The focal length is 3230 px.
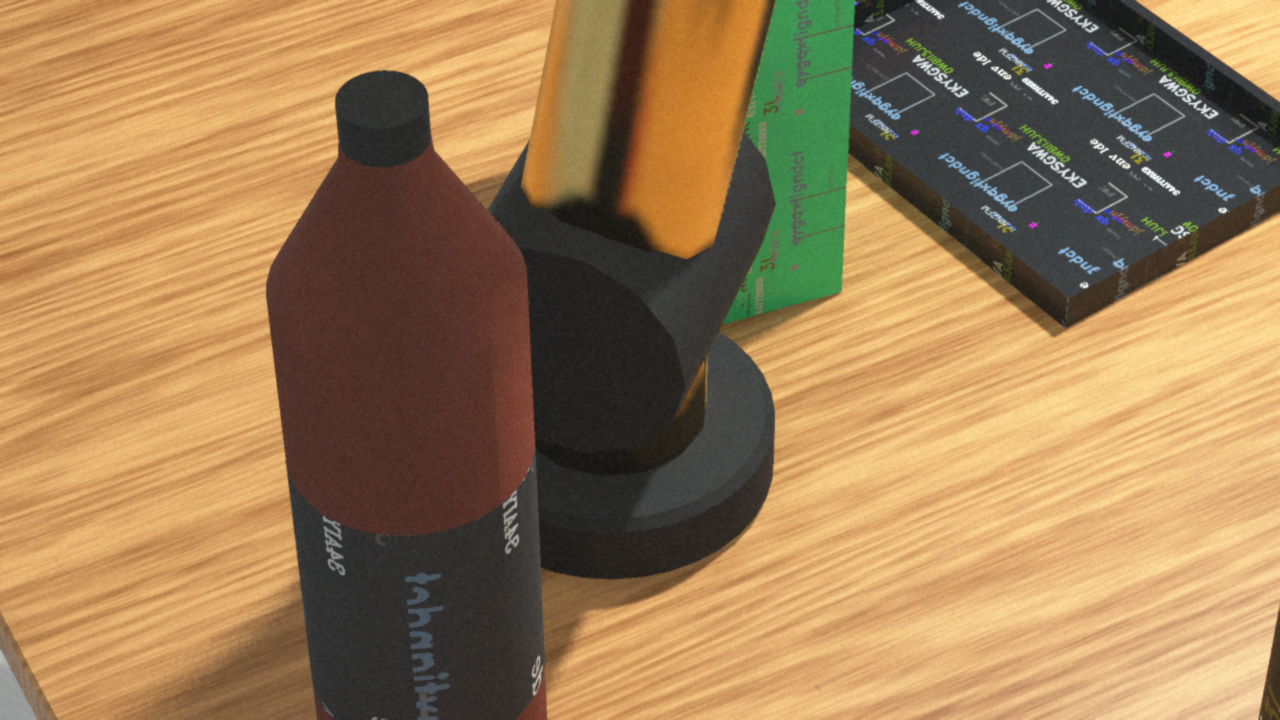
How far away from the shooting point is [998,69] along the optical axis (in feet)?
5.04

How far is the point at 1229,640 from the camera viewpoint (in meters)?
1.28

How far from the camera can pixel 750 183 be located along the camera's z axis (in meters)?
1.27

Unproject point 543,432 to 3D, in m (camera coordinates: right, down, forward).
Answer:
(-0.038, 0.028, 1.266)

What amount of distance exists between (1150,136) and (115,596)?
52.9cm

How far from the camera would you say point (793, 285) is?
1.41m

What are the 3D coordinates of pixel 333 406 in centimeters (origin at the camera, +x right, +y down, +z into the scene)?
(-10.2, 1.5, 107.3)

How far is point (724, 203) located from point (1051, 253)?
253 mm

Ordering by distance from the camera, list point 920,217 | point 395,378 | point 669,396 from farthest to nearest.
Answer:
point 920,217
point 669,396
point 395,378

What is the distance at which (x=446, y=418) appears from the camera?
3.526ft

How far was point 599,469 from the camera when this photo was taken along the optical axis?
4.247 ft

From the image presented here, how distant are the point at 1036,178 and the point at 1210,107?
100mm

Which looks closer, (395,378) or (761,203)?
(395,378)

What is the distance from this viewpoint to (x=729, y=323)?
4.638ft

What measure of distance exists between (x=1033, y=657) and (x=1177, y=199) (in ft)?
0.94

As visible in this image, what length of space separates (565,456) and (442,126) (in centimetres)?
27.1

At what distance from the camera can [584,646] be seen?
50.28 inches

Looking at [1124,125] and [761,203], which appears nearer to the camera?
[761,203]

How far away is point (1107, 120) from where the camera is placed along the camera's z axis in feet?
4.95

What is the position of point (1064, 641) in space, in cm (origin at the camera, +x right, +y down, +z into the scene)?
(16.8, 11.1, 127.7)

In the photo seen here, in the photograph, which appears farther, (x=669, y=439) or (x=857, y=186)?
(x=857, y=186)

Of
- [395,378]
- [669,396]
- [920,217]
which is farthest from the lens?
[920,217]
